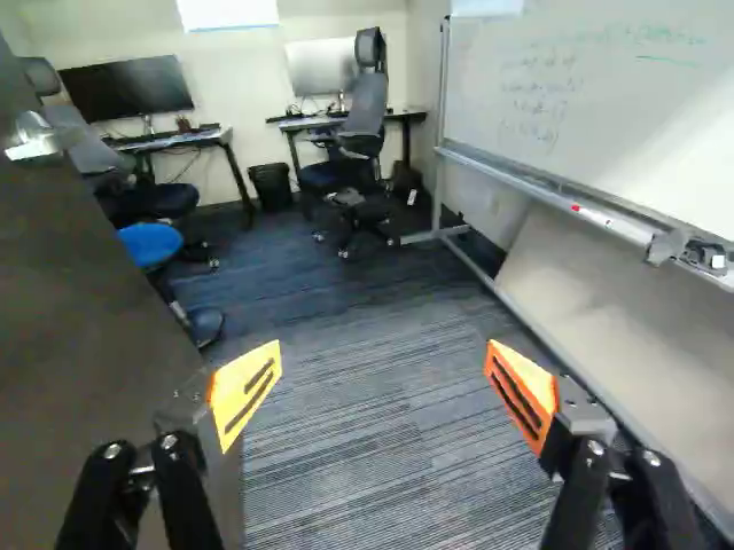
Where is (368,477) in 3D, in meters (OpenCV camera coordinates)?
(-0.025, 0.632, 0.897)

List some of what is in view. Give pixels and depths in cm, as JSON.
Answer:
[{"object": "door", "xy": [85, 304], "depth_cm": 46.1}]

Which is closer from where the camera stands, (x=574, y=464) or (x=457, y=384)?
(x=574, y=464)

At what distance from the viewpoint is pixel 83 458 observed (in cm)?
37.3

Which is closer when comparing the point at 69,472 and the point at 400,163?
the point at 69,472

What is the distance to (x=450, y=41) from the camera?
1331 mm

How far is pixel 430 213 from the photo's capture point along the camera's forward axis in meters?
2.495

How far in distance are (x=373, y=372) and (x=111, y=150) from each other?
2.055m

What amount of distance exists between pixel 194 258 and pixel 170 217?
1.456 ft

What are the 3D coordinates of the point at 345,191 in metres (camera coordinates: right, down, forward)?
(-0.208, -0.634, 1.859)

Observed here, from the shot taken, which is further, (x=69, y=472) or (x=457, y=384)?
(x=457, y=384)

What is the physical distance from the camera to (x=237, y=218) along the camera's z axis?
265.4cm

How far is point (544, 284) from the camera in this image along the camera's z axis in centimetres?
124.9

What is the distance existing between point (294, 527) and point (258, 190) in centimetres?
258.8

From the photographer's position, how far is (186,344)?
78.6cm

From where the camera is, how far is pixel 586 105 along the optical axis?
77.6cm

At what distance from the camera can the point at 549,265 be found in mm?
1206

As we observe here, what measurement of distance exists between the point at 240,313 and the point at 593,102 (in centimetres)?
174.1
